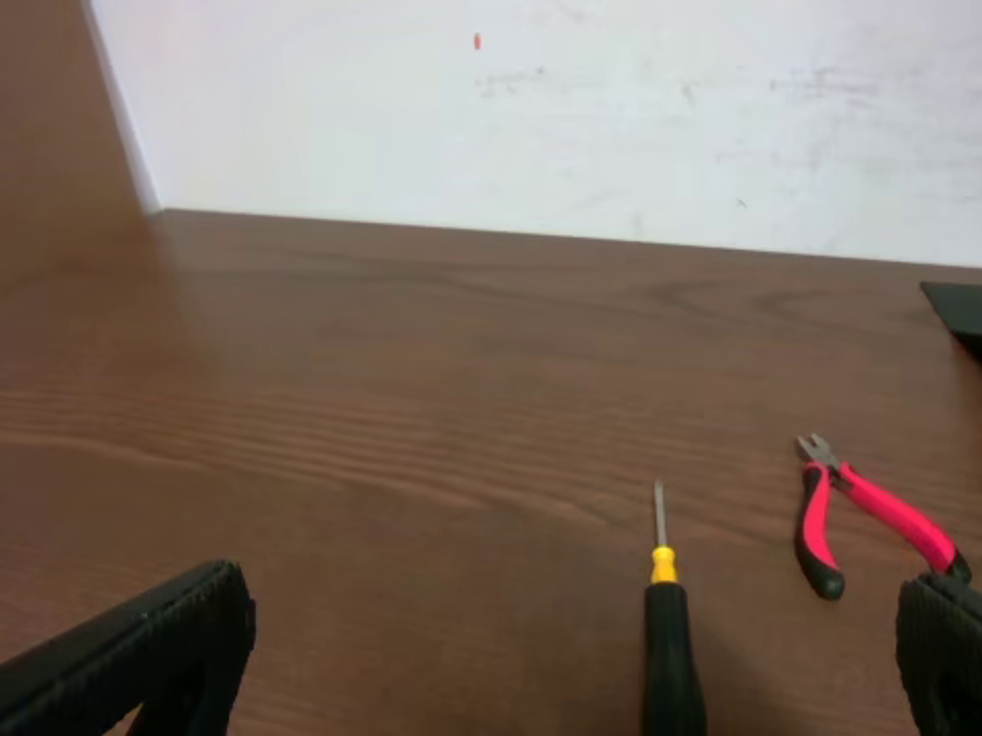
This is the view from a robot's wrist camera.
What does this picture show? A wrist or gripper camera looks across a brown wooden surface with a couple of hand tools on it, in front of a scuffed white wall.
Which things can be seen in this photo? A screwdriver, a pair of pliers, a wooden tabletop, a white wall, dark gripper fingers and part of a dark object at the right edge.
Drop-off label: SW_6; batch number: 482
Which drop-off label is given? SW_6
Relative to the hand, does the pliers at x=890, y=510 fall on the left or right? right
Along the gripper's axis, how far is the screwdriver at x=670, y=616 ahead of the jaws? 12.8 centimetres
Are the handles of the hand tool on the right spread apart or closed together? They are spread apart.
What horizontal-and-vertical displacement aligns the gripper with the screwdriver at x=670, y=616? 3.8 centimetres to the right and 13.8 centimetres down
